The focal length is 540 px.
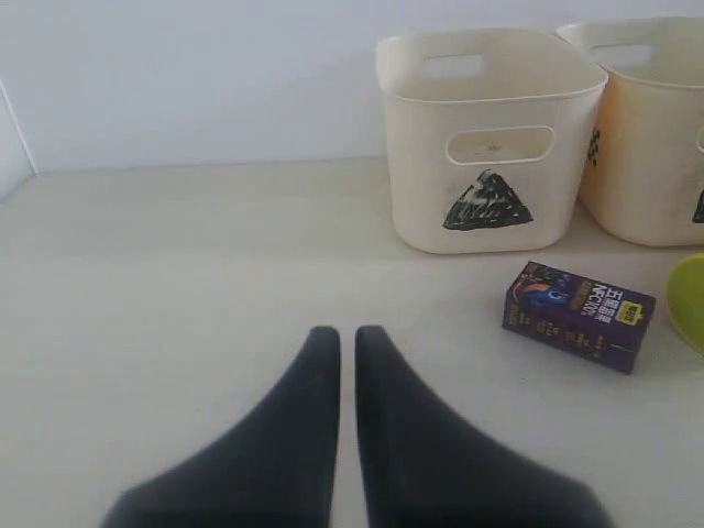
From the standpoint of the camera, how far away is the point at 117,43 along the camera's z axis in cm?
64.1

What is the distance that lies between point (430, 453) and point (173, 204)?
23.72 inches

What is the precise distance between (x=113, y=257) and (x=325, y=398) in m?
0.50

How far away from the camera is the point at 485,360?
0.38 metres

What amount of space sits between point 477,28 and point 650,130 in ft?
0.84

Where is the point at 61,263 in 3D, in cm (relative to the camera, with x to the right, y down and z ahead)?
(-28.1, 2.3, 53.2)

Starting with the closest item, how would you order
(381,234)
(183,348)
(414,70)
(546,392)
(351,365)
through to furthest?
(351,365), (546,392), (183,348), (381,234), (414,70)

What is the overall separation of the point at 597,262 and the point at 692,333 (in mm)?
105

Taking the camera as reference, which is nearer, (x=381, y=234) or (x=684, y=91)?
(x=684, y=91)

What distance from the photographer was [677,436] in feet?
1.03

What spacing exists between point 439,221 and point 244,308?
18.0 centimetres

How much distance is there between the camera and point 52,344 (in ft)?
1.40

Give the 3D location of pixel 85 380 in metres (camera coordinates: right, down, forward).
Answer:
(-0.190, 0.101, 0.392)

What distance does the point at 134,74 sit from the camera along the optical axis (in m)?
0.66

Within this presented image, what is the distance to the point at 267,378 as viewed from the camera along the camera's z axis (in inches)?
14.93

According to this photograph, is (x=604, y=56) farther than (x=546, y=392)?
Yes

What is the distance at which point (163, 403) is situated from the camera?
1.206ft

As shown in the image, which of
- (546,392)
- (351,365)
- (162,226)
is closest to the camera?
(351,365)

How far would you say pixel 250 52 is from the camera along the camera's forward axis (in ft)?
2.10

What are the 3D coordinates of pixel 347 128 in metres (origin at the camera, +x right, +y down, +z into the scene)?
(-0.003, -0.141, 0.685)

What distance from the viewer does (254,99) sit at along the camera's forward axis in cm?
67.0

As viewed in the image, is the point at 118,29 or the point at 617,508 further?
the point at 118,29

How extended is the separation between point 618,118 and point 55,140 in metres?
0.66
